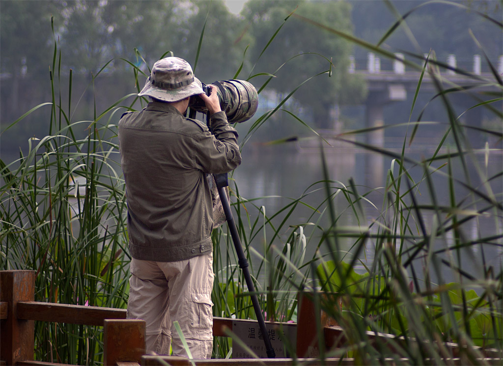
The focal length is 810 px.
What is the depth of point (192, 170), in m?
3.52
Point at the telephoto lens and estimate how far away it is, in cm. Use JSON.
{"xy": [231, 99], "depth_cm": 375.9}
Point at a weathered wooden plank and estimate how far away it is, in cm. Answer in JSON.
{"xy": [68, 313], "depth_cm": 341.5}
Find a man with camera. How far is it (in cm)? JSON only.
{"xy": [173, 206], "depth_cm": 348.4}
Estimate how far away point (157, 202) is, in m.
3.50
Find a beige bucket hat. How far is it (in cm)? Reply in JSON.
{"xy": [171, 81], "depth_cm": 352.4}
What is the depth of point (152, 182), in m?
3.49
